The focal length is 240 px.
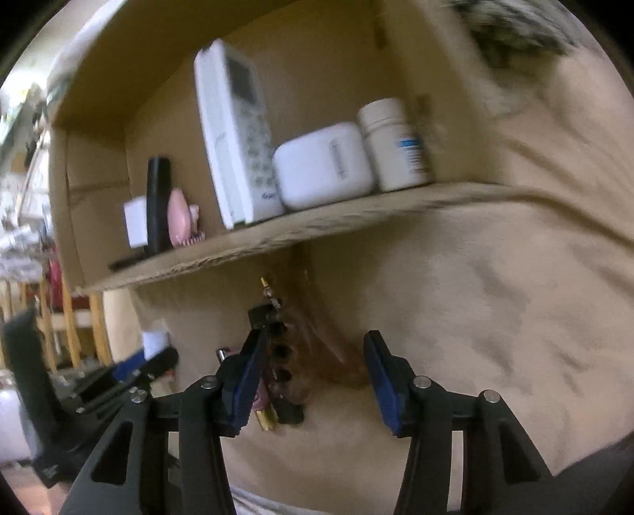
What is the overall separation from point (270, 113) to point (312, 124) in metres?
0.031

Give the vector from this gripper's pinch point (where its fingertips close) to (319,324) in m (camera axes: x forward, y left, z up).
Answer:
(0.006, -0.001, 0.009)

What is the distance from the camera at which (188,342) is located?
0.593ft

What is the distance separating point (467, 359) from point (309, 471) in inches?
5.45

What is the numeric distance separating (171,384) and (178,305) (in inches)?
3.54

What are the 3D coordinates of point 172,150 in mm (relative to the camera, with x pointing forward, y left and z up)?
(165, 124, 108)

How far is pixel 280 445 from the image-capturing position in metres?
0.148

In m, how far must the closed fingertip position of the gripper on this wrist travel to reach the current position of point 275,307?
0.033

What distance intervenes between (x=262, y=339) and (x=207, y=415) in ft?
0.172

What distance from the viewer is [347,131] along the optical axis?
10.7 centimetres

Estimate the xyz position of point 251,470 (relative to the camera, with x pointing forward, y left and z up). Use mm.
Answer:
(163, 59, -178)

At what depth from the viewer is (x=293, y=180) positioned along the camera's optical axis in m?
0.114

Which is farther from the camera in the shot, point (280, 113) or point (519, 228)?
point (280, 113)

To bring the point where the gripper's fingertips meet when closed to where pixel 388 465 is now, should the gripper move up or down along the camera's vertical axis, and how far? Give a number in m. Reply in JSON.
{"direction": "down", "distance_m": 0.087}

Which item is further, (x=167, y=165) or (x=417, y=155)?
(x=167, y=165)

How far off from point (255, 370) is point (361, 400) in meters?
0.069

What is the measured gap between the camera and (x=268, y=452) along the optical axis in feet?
0.500

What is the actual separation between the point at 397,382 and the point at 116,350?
37.1cm

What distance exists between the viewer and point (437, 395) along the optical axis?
0.216ft

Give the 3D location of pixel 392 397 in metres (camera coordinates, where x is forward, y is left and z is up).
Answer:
(0.071, -0.026, -0.041)

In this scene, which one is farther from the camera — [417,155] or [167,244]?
[167,244]

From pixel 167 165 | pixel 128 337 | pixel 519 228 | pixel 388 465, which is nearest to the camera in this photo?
pixel 519 228

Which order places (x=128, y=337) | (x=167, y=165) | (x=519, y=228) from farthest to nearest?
(x=128, y=337) > (x=167, y=165) > (x=519, y=228)

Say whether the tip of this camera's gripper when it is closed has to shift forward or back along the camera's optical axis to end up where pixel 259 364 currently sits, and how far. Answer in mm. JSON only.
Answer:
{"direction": "back", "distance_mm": 27}

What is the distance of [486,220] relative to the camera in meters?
0.095

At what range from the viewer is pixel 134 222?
0.170 m

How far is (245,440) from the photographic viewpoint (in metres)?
0.161
